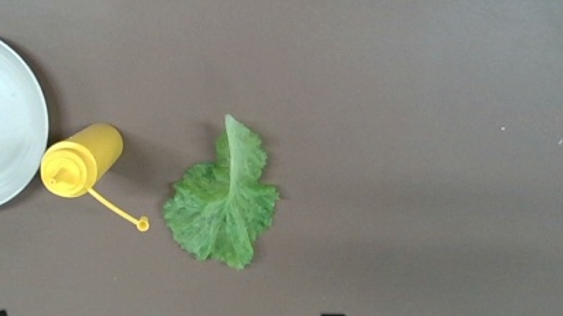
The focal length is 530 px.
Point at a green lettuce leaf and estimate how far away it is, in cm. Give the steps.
Position in the image: (219, 209)
Endpoints: (190, 253), (264, 151)
Span in pixels = sqrt((264 - 190)**2 + (253 - 151)**2) = 126 px
Physical span ~ 14.0 cm
Depth = focal length * physical span / span in pixels = 530 * 14.0 / 126 = 58.9 cm
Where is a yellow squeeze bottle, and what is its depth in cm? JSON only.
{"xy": [80, 159], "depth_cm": 42.7}
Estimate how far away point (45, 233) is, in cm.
59.4
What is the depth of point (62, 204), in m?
0.588
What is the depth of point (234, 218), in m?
0.564
